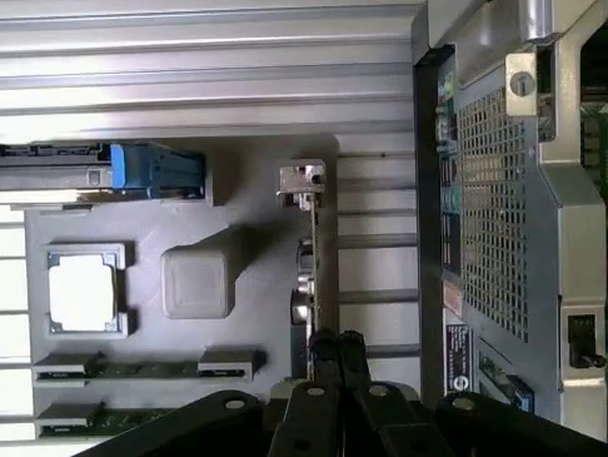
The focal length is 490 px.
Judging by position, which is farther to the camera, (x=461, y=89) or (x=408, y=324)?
(x=408, y=324)

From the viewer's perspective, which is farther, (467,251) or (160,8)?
(160,8)

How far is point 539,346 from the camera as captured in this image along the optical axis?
0.20m

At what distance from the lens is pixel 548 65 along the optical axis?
0.624 ft

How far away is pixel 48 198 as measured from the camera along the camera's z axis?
0.626ft

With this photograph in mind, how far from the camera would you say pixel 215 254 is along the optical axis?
19.9cm

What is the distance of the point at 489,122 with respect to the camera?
240 millimetres

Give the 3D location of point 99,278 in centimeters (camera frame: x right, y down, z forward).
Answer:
(-13.6, 3.3, 32.5)

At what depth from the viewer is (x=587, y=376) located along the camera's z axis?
0.595 ft

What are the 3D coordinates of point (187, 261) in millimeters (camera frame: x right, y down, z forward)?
(-47, 13, 198)

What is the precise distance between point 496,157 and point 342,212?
13.0 cm

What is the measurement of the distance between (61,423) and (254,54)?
27.9 centimetres

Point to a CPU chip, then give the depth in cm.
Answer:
[85,289], 32.5 cm

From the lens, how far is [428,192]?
0.33m

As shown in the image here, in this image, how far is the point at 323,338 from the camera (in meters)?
0.15

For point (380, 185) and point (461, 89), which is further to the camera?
point (380, 185)

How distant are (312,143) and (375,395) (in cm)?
24.6

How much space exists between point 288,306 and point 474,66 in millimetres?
189
